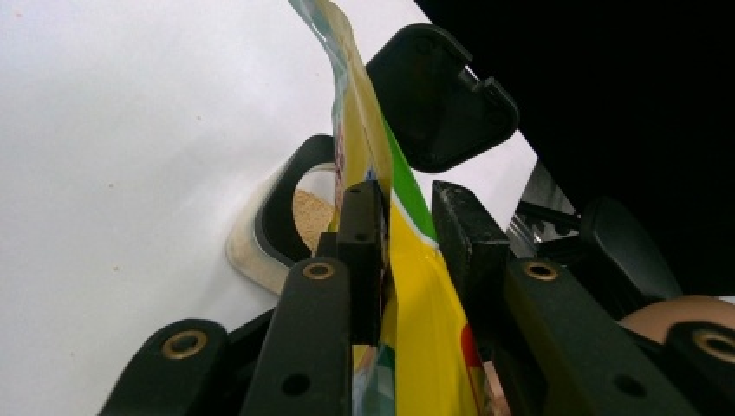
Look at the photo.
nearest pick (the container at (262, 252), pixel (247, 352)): Pixel (247, 352).
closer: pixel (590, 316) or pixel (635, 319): Pixel (590, 316).
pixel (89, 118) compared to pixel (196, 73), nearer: Pixel (89, 118).
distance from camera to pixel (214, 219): 9.6 inches.
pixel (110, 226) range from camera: 8.3 inches.
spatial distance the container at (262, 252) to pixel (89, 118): 5.4 inches.
